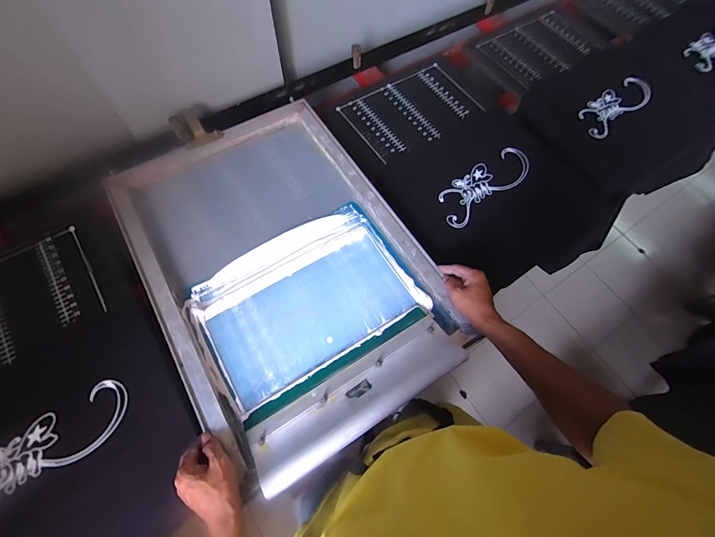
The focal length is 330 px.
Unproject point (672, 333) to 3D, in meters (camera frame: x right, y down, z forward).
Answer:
(1.194, 0.247, 1.252)

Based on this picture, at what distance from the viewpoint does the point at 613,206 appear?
768 mm

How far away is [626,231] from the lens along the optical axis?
1918 mm

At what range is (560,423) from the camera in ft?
1.491

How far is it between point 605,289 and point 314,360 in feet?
4.834

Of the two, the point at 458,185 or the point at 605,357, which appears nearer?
the point at 458,185

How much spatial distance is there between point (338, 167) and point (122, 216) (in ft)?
1.405

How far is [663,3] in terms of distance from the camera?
102.5 centimetres

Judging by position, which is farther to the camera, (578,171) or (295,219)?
(578,171)

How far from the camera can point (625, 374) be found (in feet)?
4.176

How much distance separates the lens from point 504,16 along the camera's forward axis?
0.981 m

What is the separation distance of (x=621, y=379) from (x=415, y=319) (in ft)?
3.941

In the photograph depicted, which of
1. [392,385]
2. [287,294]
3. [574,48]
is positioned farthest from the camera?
[574,48]

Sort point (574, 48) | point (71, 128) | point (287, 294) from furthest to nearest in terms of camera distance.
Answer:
point (574, 48) > point (71, 128) > point (287, 294)

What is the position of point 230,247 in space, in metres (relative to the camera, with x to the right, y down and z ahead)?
(-0.252, -0.041, 0.657)

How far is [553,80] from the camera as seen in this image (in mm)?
893

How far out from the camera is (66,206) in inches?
30.05

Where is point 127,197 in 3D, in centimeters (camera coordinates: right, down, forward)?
(-44.9, -13.9, 64.4)

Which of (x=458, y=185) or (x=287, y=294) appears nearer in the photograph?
(x=287, y=294)

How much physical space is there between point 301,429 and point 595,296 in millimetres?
1493

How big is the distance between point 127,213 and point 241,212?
0.209 meters

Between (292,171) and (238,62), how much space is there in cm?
26.2

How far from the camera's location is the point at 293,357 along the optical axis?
565 mm
